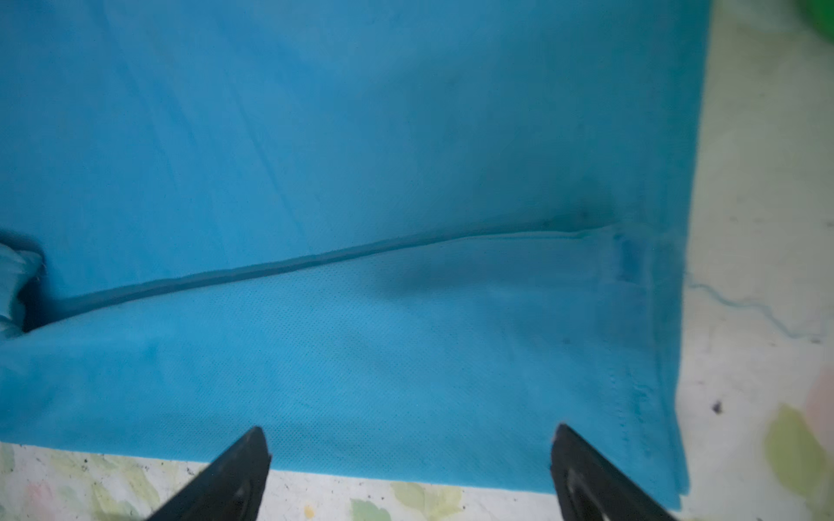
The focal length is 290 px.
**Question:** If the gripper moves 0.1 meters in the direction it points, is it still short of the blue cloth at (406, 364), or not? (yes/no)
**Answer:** no

